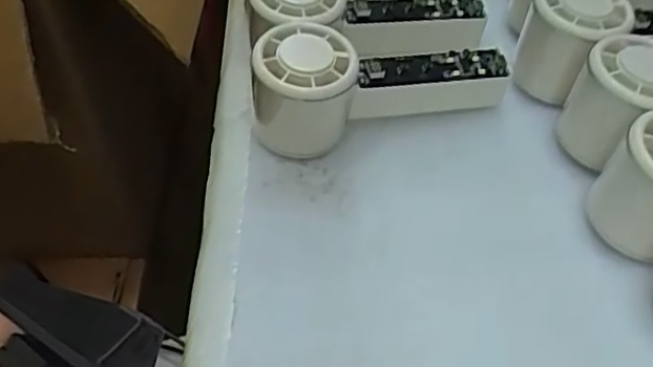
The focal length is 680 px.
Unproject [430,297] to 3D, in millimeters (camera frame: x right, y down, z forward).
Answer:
(51, 56, 334)

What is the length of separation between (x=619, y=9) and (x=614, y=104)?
7.6cm

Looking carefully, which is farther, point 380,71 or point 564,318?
point 380,71

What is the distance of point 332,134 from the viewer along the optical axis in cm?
39.9

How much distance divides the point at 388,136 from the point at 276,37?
0.088 metres

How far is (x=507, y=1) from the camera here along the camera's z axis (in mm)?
466

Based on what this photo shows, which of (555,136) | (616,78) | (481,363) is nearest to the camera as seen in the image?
(481,363)

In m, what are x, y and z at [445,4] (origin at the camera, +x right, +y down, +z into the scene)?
(0.076, -0.114, 0.436)

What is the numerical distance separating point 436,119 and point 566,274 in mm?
118

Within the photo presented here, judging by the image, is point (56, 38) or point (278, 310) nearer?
point (278, 310)

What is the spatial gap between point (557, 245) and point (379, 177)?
0.101 metres

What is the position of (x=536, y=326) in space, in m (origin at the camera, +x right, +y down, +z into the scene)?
(0.103, 0.070, 0.335)

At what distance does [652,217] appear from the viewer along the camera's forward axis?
326mm

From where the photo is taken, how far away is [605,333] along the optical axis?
33.1 cm

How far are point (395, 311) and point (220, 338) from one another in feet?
0.276

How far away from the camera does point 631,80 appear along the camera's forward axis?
1.148 ft

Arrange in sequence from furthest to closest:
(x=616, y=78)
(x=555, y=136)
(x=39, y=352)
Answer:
(x=555, y=136), (x=616, y=78), (x=39, y=352)

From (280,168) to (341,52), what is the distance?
0.074 meters

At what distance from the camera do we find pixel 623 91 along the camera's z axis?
35.0 cm

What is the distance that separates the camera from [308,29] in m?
0.377

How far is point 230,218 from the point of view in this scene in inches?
14.37

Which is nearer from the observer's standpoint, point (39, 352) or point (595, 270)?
point (39, 352)

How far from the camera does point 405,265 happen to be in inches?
13.42
